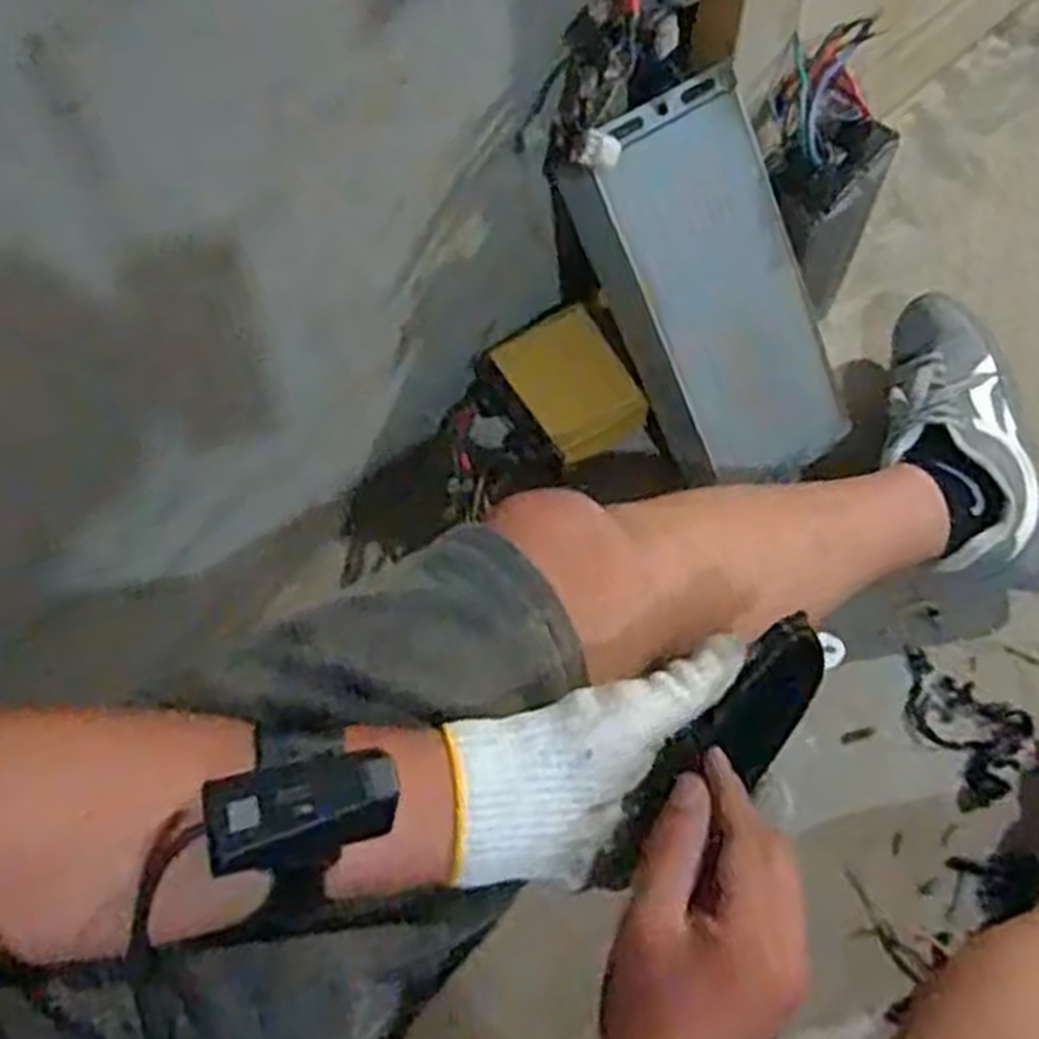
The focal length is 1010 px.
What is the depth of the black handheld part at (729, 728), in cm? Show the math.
Endpoints: (814, 630), (584, 890)
Actual span ≈ 17.0 cm
Span in the image = √((814 - 584)² + (890 - 630)²) = 347 px
Distance from the camera = focal length × actual span / span in the image = 1010 × 17.0 / 347 = 49.5 cm
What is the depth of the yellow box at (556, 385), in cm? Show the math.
Endpoints: (529, 326), (617, 449)
Actual span ≈ 13.3 cm
Span in the image = √((617 - 529)² + (449 - 326)²) = 151 px
Distance from the camera = focal length × actual span / span in the image = 1010 × 13.3 / 151 = 89.0 cm
